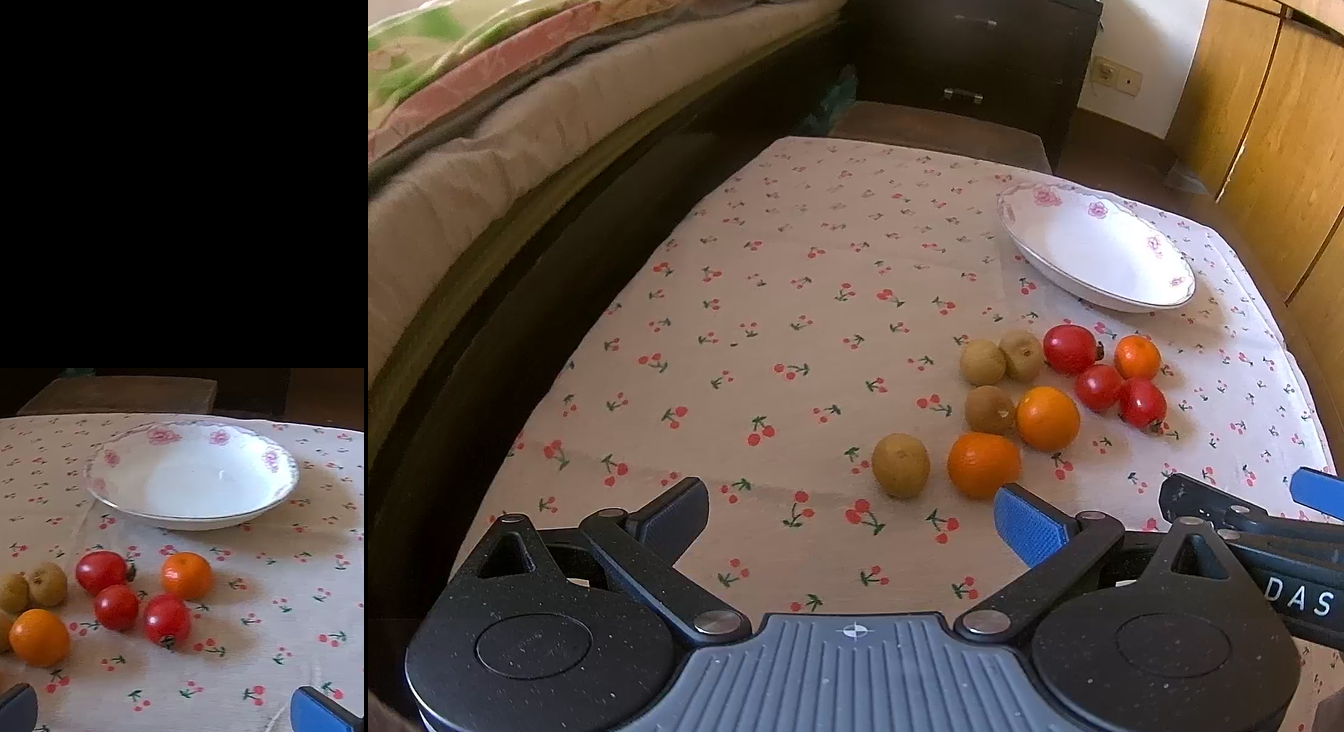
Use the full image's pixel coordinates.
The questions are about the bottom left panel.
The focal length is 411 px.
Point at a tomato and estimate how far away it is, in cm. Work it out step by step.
Position in the image: (167, 620)
Opposite edges: (165, 646), (168, 593)
Size in the image = √((168 − 165)² + (646 − 593)²) = 53 px
Physical size ≈ 3.3 cm
Distance = focal length × physical size / size in the image = 411 × 3.3 / 53 = 25.6 cm
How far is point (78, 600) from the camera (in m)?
0.276
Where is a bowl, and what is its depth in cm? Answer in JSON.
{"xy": [281, 460], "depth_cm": 35.2}
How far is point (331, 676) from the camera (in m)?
0.229
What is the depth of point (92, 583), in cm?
26.7
